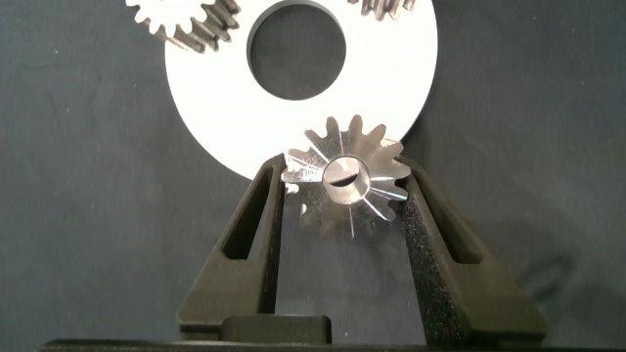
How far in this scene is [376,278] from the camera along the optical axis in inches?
6.95

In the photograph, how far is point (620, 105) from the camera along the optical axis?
0.158 meters

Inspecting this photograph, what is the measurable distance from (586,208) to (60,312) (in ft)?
1.010

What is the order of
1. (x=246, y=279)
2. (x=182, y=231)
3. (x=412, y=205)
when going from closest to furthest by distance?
(x=246, y=279) < (x=412, y=205) < (x=182, y=231)

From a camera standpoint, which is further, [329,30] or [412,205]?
[329,30]

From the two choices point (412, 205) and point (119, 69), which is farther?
point (119, 69)

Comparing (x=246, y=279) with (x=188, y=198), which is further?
(x=188, y=198)

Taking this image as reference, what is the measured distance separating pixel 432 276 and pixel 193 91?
0.472ft

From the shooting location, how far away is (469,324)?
63 millimetres

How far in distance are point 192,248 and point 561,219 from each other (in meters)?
0.202

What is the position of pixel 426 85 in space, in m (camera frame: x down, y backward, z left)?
(-0.044, -0.156, -0.056)

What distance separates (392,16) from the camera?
15.5 cm

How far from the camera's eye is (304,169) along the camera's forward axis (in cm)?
10.3

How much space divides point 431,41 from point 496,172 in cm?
7.5

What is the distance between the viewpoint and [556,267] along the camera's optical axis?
167 millimetres

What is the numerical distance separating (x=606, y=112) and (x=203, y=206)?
0.711 ft

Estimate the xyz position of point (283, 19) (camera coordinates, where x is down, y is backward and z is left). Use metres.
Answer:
(-0.082, -0.166, 0.016)

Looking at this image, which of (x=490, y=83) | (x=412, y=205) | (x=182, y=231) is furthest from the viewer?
(x=182, y=231)

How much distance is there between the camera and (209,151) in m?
0.167

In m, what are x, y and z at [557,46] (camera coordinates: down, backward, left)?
(-0.065, -0.158, -0.123)

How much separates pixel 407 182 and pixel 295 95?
87 mm

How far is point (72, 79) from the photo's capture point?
18.1 centimetres

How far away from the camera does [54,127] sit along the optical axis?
0.185 meters
